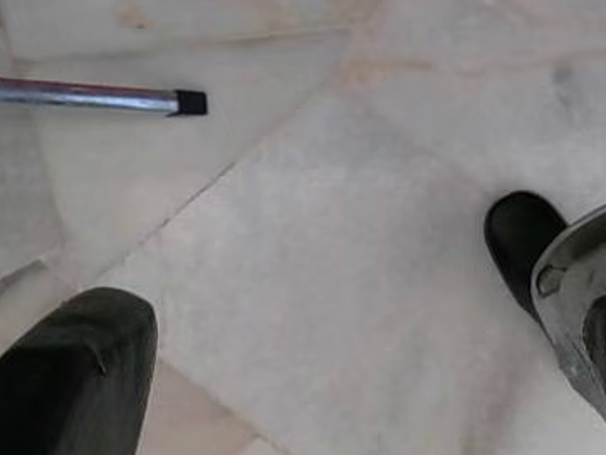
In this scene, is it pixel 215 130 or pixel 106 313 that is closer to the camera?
pixel 106 313

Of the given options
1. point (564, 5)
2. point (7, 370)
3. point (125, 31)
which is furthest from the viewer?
point (125, 31)

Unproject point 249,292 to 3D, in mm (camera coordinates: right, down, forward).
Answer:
(-51, 63, 648)

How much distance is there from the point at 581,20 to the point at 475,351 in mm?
301

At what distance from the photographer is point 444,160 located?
23.89 inches

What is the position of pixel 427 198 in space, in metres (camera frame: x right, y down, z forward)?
(0.112, -0.025, 0.611)

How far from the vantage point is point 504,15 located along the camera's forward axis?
1.935 feet

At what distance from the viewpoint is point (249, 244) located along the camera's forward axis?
64.6 cm

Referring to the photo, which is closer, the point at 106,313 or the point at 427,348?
the point at 106,313

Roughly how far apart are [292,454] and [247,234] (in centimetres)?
21.7

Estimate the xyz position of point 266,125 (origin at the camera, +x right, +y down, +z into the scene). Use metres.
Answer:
(-0.033, -0.093, 0.636)

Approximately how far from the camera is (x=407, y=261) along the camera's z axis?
61.8cm

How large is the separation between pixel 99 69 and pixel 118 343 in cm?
63.1

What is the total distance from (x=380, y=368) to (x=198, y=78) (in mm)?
319

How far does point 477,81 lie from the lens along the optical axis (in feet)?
1.96

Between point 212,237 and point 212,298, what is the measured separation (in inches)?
2.30

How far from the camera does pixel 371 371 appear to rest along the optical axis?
2.062ft

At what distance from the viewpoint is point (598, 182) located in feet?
1.91

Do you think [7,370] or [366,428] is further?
[366,428]

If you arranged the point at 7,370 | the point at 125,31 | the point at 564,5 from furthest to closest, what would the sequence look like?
the point at 125,31, the point at 564,5, the point at 7,370

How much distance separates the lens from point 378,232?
621mm

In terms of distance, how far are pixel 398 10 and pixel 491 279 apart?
0.826ft

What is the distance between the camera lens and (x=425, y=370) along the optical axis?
2.029 feet
